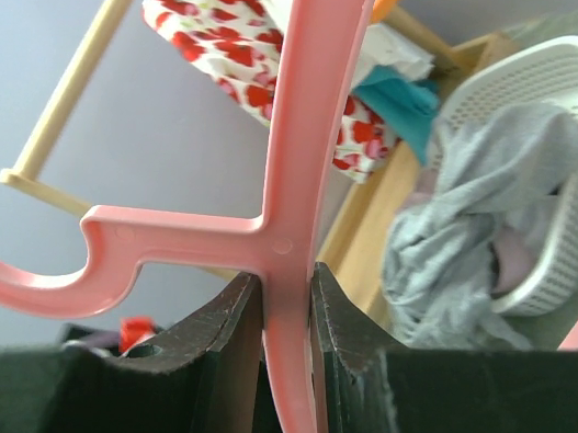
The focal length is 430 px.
Looking at the point at (x=87, y=78) and the point at (x=72, y=161), what sits nearer the lens is the point at (x=87, y=78).
Depth comparison of the point at (x=395, y=189) and the point at (x=276, y=36): the farther is the point at (x=395, y=189).
The point at (x=457, y=15) sits 0.803 m from the camera.
Going straight from the point at (x=276, y=36) to the point at (x=115, y=145) covers 0.336 m.
